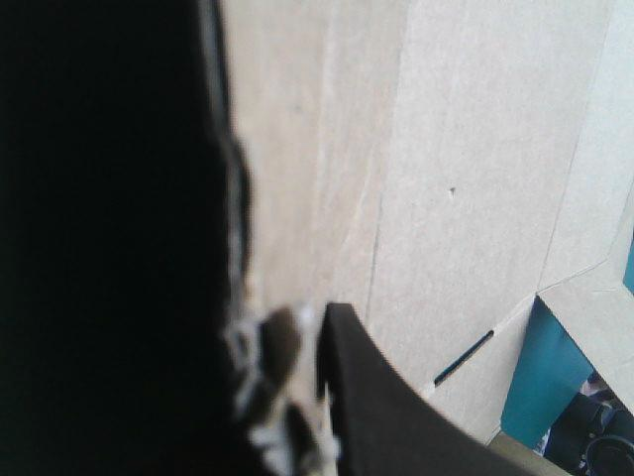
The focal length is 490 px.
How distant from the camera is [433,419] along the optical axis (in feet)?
0.233

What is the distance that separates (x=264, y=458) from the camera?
0.062 metres

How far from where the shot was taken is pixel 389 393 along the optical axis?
79mm

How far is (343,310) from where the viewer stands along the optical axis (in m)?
0.112

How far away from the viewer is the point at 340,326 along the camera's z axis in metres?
0.103

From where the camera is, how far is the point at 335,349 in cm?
9.4
